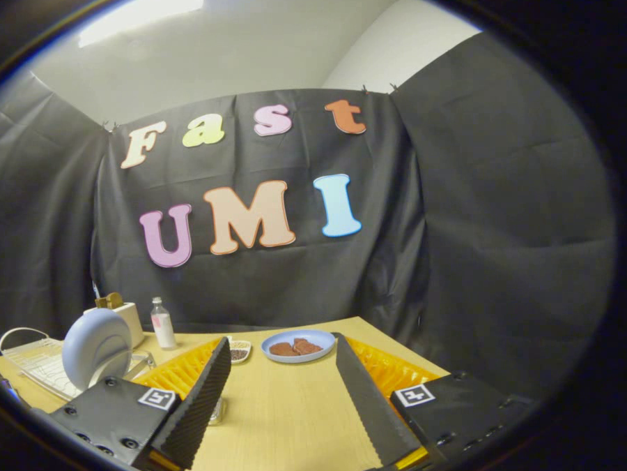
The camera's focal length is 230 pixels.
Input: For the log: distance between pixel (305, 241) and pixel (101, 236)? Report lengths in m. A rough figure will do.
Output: 1.08 meters.
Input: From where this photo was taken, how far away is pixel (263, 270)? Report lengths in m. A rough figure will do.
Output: 0.94 meters.
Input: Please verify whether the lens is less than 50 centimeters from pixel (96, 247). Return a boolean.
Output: False
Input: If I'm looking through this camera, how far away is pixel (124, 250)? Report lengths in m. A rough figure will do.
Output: 0.85 meters.
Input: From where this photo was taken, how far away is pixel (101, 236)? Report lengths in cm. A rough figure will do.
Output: 81 centimeters.
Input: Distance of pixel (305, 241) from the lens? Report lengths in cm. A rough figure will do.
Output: 97 centimeters.
